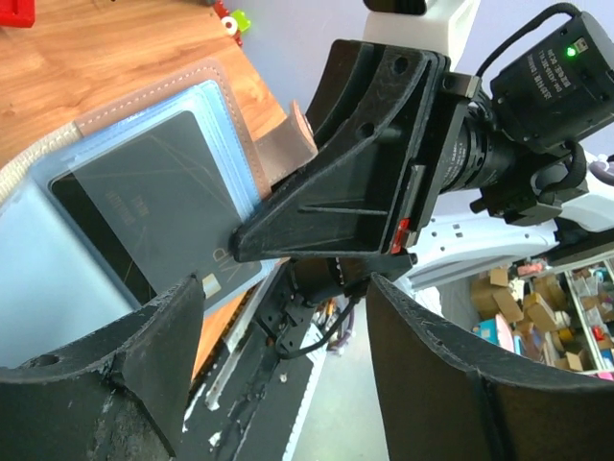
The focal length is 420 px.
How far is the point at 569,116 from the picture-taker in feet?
0.727

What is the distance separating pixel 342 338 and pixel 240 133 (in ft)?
1.456

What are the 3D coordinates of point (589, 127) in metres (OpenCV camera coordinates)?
(0.150, -0.055, 0.226)

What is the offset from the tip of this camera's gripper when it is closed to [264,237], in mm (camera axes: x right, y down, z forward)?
(-11, -16, 33)

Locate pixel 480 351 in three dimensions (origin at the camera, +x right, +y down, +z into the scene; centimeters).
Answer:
(3.5, 2.4, 8.4)

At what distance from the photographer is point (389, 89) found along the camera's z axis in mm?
188

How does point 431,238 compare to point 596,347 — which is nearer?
point 431,238

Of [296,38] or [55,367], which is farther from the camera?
[296,38]

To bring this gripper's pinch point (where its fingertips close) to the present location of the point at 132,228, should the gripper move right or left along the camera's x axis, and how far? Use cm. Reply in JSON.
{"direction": "left", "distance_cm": 5.6}

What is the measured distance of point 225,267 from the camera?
0.182m

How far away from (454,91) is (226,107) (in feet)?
0.341

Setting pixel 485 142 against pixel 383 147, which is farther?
pixel 485 142

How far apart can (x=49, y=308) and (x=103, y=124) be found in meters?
0.065

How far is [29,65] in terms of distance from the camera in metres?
0.343

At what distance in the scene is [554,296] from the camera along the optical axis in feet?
14.172

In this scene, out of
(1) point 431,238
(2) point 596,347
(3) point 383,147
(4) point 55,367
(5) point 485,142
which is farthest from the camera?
(2) point 596,347

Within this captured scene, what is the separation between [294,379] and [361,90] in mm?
343

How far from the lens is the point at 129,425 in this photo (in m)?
0.074

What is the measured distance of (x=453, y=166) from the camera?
231mm

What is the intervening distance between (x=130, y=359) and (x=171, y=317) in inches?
1.02

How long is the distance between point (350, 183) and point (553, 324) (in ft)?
14.793

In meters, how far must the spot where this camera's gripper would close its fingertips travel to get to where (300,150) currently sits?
0.060

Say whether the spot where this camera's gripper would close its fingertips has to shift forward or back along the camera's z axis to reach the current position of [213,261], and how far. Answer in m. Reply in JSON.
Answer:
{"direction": "forward", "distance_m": 0.028}

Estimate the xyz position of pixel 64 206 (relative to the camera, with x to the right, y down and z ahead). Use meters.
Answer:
(-0.080, -0.008, 0.133)

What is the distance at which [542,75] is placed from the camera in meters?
0.224

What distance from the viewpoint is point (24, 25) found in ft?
1.069

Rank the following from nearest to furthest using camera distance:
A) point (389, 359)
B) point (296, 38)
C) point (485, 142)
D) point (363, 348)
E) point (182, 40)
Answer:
point (389, 359), point (485, 142), point (182, 40), point (363, 348), point (296, 38)
